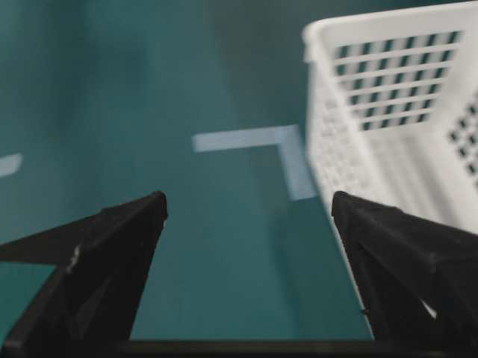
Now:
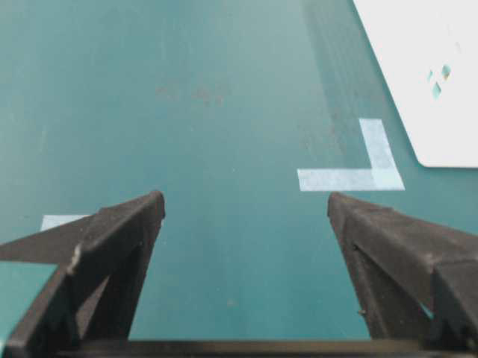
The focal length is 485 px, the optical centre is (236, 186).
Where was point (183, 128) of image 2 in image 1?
out of view
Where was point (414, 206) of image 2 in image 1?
out of view
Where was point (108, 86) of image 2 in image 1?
out of view
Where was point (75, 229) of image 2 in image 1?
on the gripper
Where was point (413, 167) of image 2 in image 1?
out of view
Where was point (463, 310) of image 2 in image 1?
on the gripper
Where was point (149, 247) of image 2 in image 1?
on the gripper
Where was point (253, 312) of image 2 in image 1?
out of view
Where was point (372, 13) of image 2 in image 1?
hidden
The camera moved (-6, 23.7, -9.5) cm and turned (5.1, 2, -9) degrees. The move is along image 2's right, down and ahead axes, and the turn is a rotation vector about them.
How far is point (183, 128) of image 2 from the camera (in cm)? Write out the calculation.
Same point in image 1: out of view, so can't triangulate
Estimated depth: about 33.5 cm
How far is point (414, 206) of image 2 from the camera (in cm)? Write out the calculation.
Same point in image 1: out of view, so can't triangulate
Estimated depth: about 32.1 cm
